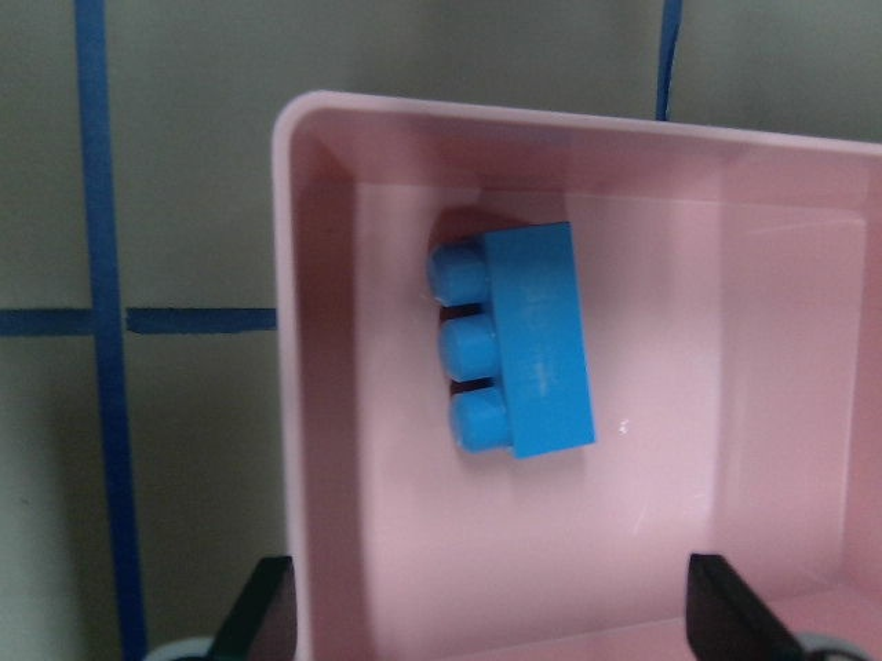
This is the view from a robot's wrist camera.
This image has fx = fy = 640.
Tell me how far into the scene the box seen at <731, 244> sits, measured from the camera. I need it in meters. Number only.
0.32
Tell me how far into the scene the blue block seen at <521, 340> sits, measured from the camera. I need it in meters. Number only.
0.26
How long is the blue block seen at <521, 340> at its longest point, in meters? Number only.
0.09
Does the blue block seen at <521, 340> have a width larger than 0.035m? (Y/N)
Y
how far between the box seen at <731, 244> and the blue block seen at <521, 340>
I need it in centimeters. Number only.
14
